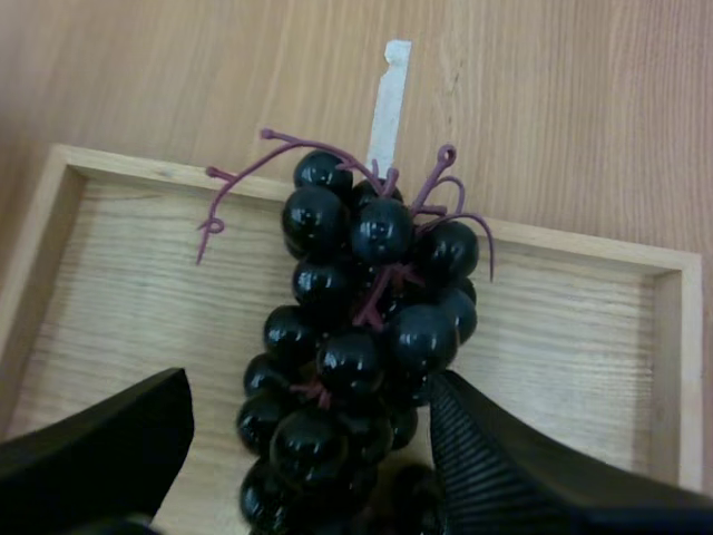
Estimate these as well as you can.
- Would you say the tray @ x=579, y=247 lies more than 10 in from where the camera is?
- no
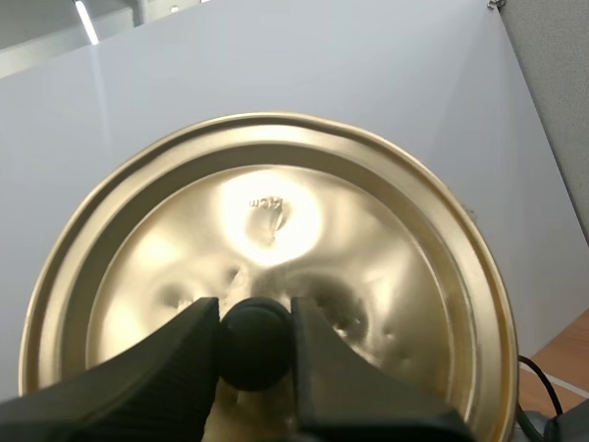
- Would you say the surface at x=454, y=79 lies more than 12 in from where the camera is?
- yes
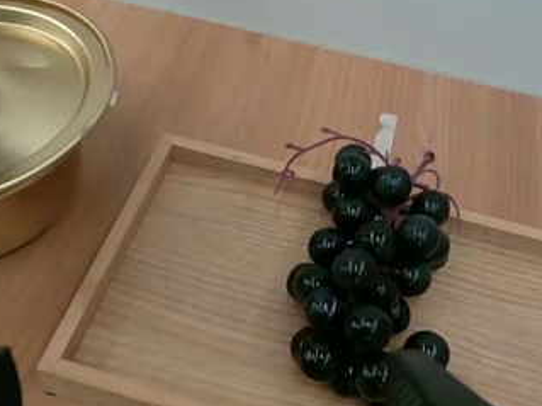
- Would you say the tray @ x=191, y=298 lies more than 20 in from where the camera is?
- no
